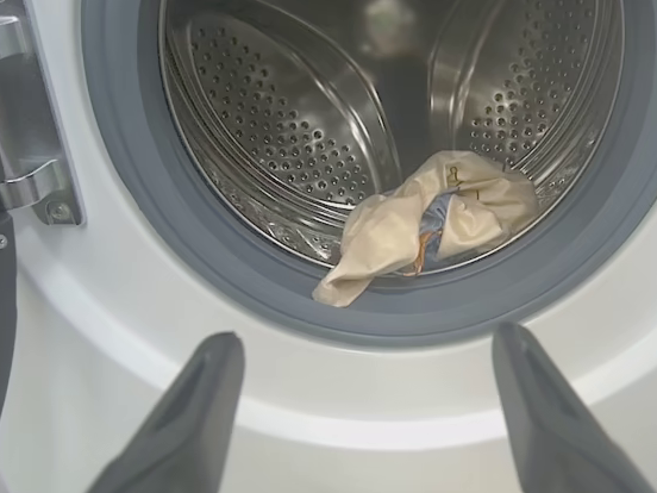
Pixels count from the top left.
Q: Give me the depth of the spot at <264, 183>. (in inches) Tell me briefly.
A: About 29.0 in from the camera.
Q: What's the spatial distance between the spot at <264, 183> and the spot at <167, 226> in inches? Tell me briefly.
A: About 14.9 in apart.
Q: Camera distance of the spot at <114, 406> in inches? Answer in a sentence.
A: Its depth is about 16.0 in.
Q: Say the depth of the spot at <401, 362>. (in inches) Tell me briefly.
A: Around 15.7 in.
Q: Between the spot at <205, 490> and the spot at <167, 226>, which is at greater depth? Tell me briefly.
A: The spot at <167, 226>, I'd say.
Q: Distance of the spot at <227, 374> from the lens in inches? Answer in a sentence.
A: I'd say 3.7 in.
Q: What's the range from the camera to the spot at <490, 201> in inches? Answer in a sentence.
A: It's about 19.2 in away.
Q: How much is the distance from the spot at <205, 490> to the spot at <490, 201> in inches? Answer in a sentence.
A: It comes to 17.2 in.
